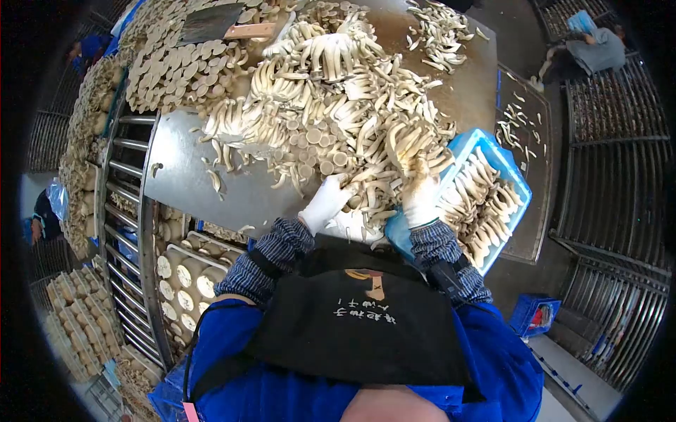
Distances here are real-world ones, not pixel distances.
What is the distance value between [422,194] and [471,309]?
230 millimetres

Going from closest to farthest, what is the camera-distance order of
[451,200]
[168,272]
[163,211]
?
[451,200] → [168,272] → [163,211]

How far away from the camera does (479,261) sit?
527 millimetres

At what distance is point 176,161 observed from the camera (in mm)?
589

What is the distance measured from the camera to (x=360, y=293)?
0.32m

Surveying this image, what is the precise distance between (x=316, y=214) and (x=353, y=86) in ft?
1.19

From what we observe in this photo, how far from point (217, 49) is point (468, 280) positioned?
0.69 m

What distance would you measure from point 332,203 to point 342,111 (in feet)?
0.85

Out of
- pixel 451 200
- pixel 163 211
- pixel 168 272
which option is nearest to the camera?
pixel 451 200

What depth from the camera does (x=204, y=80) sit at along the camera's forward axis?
1.051 feet

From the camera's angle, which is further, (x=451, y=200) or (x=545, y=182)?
(x=545, y=182)

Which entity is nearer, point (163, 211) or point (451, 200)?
point (451, 200)

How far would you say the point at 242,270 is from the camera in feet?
1.17

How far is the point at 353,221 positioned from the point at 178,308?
996 millimetres

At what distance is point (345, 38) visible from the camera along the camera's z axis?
0.40 m

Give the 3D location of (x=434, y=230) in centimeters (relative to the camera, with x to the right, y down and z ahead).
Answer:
(15.7, 3.6, 38.1)

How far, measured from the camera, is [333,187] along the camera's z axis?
44.9cm

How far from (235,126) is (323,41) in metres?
0.28

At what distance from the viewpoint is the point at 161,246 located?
3.108 ft

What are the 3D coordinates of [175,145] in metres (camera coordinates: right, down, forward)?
(-0.660, -0.247, 0.584)

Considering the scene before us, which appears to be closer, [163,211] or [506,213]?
[506,213]

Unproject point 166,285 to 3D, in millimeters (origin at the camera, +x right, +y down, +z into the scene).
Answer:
(-920, 373, 733)

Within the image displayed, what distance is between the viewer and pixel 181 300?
0.74 metres
